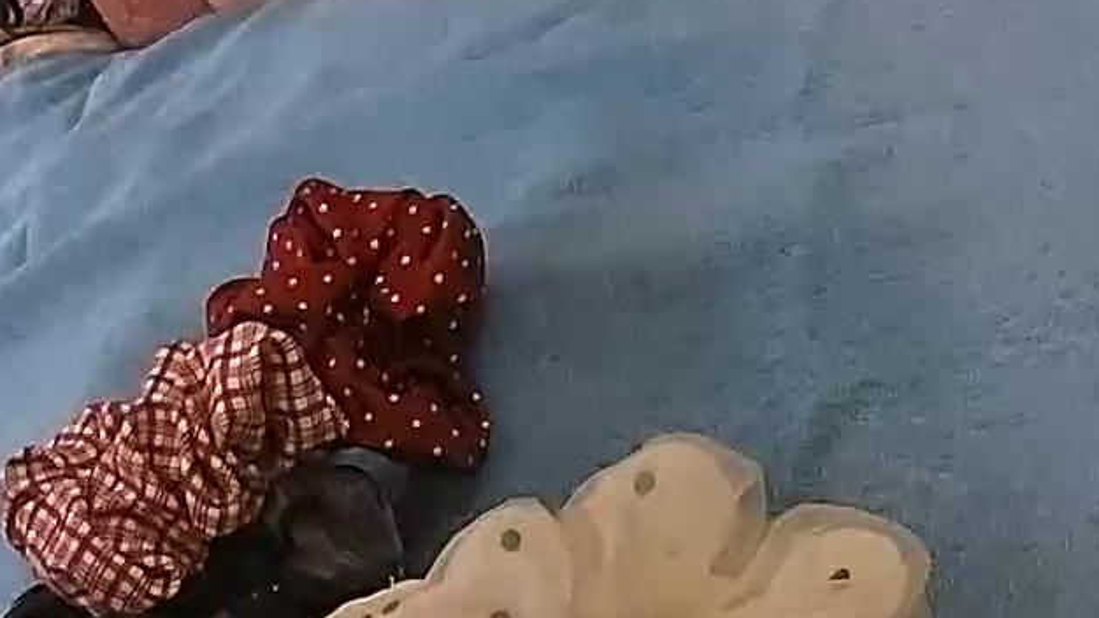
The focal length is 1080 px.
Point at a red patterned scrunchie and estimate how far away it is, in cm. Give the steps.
Pixel: (376, 283)
Endpoints: (207, 302), (469, 333)
Span in pixels = √((469 - 207)² + (333 - 302)²) = 264 px
Physical span ≈ 6.5 cm
Distance = focal length × physical span / span in pixels = 1080 × 6.5 / 264 = 26.6 cm
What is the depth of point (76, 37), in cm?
58.8
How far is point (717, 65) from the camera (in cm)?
32.7
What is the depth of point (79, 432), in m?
0.226
